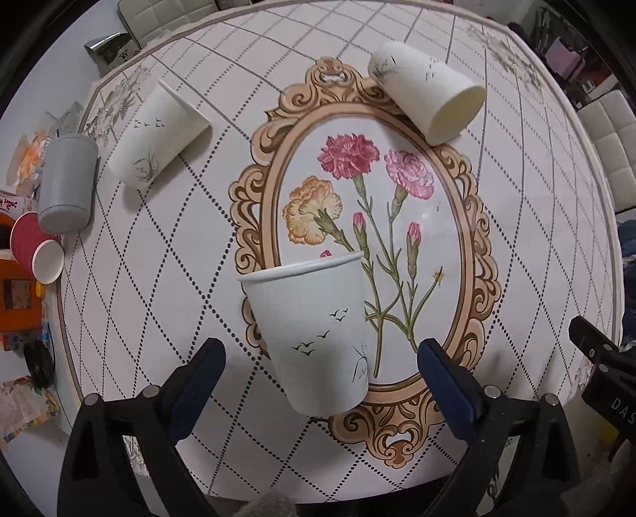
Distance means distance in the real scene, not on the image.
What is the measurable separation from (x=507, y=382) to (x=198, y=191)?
1.115 feet

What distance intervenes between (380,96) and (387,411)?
0.283 meters

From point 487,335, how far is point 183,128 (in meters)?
0.310

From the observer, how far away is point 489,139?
18.0 centimetres

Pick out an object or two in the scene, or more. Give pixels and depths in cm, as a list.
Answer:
- bird-printed paper cup (314, 330): 11.4 cm

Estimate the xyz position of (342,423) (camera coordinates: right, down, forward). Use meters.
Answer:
(0.018, 0.126, 0.172)

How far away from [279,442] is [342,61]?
14.97 inches

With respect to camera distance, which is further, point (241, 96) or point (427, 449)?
point (241, 96)

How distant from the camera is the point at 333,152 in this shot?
0.184 m

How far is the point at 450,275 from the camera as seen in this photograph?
17.5 cm

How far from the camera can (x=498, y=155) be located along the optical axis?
7.02 inches

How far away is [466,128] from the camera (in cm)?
18.1

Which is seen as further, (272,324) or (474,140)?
(474,140)

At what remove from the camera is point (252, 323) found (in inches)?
7.08

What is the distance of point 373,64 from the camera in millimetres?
153

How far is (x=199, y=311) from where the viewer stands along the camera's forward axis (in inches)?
7.17

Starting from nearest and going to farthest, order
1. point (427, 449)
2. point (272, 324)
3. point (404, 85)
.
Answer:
point (272, 324) → point (404, 85) → point (427, 449)

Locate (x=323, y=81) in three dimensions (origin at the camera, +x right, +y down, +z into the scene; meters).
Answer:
(0.004, -0.185, 0.189)
